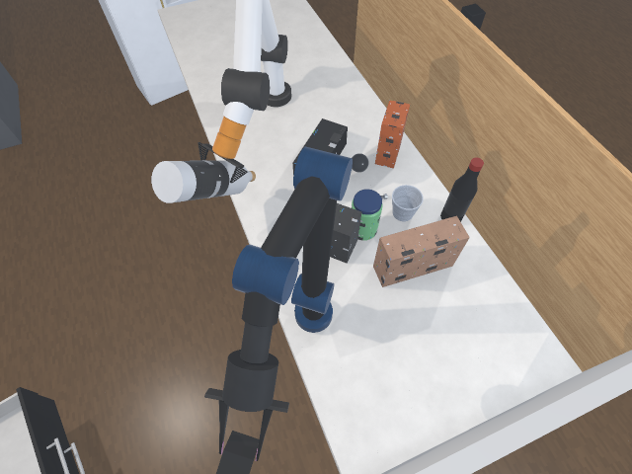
Going by depth from the camera, is the jar near (368, 212) the nearer one relative to the block near (238, 454)? (yes/no)
no

Work out how far the box near (345, 232) is from the camera's viewpoint. Answer in m.
The camera sees the box near (345, 232) at a depth of 0.996 m.

From the camera, how far is pixel (424, 428) in m?
Pixel (424, 428) appears at a camera distance of 0.900 m.

Which of pixel (231, 469) and pixel (200, 285) is the camera farther from?
For pixel (231, 469) versus pixel (200, 285), the deeper object is pixel (200, 285).

Who's closer to the camera, pixel (263, 80) or pixel (266, 8)?
Between pixel (263, 80) and pixel (266, 8), the one more in the foreground is pixel (263, 80).

Please tell me the depth of pixel (568, 465) as seen from the camera. Answer in m.
In this image, the depth of pixel (568, 465) is roughly 1.604 m.

What is the depth value of pixel (357, 183) in m?
Pixel (357, 183) has a depth from the camera of 1.252 m.

